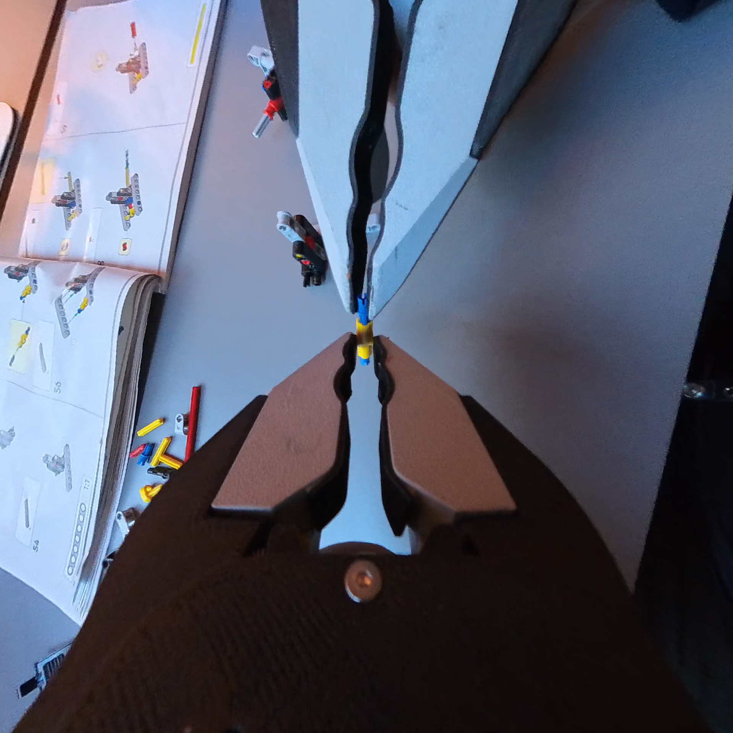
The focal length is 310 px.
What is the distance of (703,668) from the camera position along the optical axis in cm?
21.5

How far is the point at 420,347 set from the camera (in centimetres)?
18.2

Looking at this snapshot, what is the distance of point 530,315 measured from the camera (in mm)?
166

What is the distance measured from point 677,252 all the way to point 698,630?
0.872ft

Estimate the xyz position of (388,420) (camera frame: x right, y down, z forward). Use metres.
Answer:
(0.006, 0.015, 0.086)

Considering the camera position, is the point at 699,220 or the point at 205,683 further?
the point at 699,220

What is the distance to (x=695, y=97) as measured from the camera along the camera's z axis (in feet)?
0.50

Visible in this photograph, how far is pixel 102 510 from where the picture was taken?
0.24 meters

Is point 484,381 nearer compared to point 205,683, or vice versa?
point 205,683

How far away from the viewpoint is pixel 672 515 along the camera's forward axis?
225mm

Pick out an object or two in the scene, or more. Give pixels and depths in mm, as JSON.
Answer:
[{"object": "grey table", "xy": [555, 277], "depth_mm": 164}, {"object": "blue pin", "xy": [362, 306], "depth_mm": 126}, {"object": "open instruction booklet", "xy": [79, 158], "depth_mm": 284}, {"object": "small yellow connector", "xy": [364, 333], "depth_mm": 138}]

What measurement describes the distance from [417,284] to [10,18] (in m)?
0.59

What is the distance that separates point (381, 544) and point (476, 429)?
0.421 feet

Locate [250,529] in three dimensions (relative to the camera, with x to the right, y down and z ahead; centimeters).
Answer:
(-2.3, 3.2, 6.1)

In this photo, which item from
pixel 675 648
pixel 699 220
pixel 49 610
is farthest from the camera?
pixel 49 610

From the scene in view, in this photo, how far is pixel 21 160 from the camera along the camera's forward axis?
32.3 centimetres

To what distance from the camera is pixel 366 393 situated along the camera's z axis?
18.8 centimetres

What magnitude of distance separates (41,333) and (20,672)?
0.904 feet
